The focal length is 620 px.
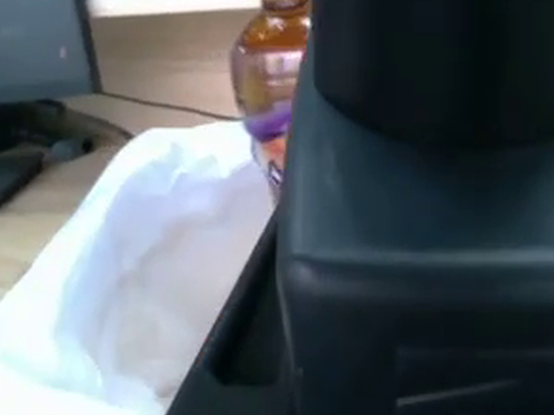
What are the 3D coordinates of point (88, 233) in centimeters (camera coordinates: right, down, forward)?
(-8.4, 1.2, 30.1)

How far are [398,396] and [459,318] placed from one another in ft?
0.040

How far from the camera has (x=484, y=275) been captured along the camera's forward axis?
50 mm

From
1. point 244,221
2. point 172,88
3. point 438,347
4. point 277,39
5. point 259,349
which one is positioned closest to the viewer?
point 438,347

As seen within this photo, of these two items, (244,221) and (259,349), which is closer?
(259,349)

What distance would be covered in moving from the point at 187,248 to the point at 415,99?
1.067 feet

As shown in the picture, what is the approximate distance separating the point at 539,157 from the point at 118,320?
0.302 metres

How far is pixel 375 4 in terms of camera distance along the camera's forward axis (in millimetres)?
57

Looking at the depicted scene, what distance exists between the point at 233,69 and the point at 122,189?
0.296 feet

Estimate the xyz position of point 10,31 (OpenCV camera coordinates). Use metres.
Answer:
(-0.221, -0.149, 0.570)

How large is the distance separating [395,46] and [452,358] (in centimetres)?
3.0

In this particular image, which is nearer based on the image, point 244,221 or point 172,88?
point 244,221

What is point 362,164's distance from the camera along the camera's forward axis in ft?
0.198

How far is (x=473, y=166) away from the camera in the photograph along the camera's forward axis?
58 millimetres

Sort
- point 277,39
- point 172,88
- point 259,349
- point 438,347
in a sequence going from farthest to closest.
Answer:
point 172,88
point 277,39
point 259,349
point 438,347

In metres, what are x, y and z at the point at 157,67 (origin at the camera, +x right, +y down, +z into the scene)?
(-0.123, -0.147, 0.686)

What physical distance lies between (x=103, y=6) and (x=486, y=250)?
0.567 metres

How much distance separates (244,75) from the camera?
0.272 m

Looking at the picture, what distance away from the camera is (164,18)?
64.4 cm

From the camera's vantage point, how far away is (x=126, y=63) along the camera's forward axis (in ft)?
2.298

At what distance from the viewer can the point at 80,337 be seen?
0.285 meters

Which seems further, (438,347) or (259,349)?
(259,349)

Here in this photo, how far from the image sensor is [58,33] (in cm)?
56.3
